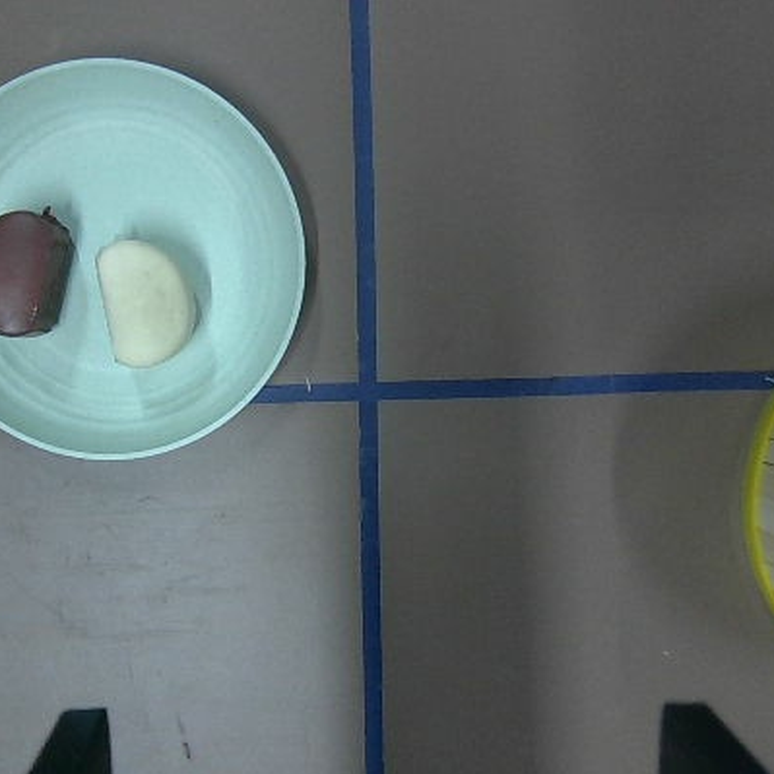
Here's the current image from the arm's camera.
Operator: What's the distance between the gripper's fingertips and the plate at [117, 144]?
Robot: roughly 0.380 metres
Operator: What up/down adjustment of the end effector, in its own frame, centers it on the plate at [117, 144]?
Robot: up: 0.160 metres
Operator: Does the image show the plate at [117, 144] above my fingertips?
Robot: yes
